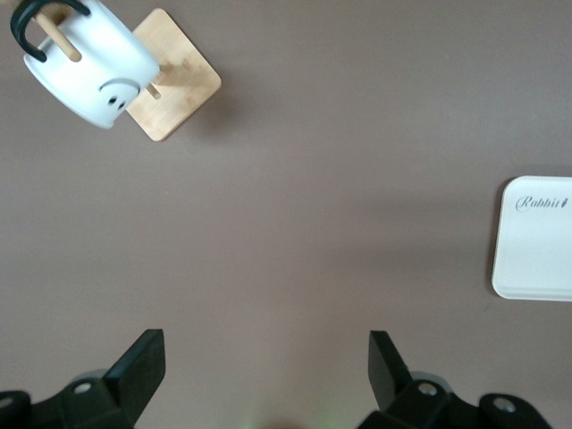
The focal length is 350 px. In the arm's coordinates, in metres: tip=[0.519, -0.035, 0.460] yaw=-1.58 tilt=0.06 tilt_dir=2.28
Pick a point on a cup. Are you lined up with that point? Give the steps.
Cup: pixel (94, 63)
Going straight down, the gripper lands at: (295, 220)
Gap right in the picture ≈ -0.166 m
Gap up in the picture ≈ 0.181 m
Picture right, in the arm's axes = (cos(yaw), sin(yaw)) = (cos(-1.58), sin(-1.58)) = (-0.009, -1.000)
Picture up, in the arm's axes = (-sin(yaw), cos(yaw)) = (1.000, -0.009)
Move = gap right × picture right + gap up × picture up = -0.166 × (-0.009, -1.000) + 0.181 × (1.000, -0.009) = (0.182, 0.164) m
Target = tip + move = (0.519, -0.035) + (0.182, 0.164) = (0.701, 0.129) m
Length of the move = √(0.182² + 0.164²) = 0.245 m
Lined up (within 0.02 m)? 0.245 ≥ 0.02, so no
